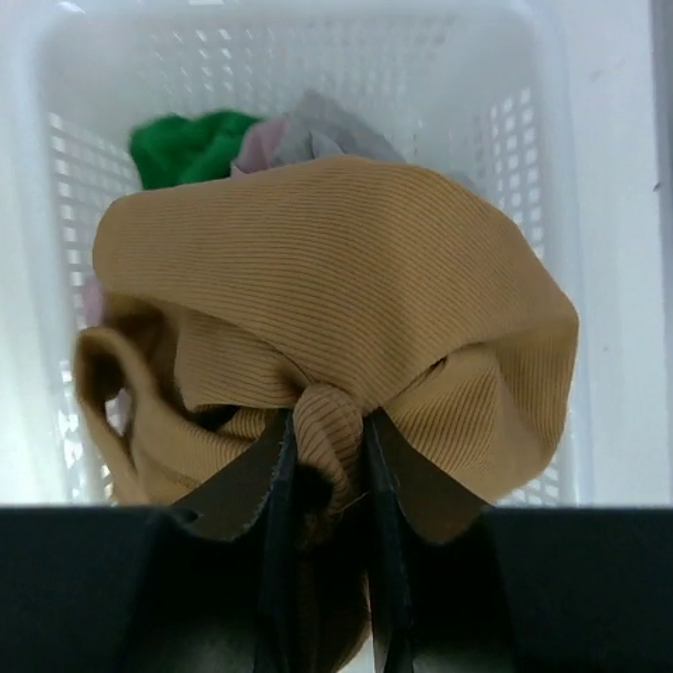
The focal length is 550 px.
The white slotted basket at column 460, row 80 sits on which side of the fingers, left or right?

For the white slotted basket at column 460, row 80, it's right.

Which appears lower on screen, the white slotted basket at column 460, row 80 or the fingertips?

The fingertips are lower in the image.

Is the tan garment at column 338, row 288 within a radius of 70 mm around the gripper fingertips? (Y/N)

Y

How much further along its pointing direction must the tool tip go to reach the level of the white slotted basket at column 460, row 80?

Close to 0.243 m.

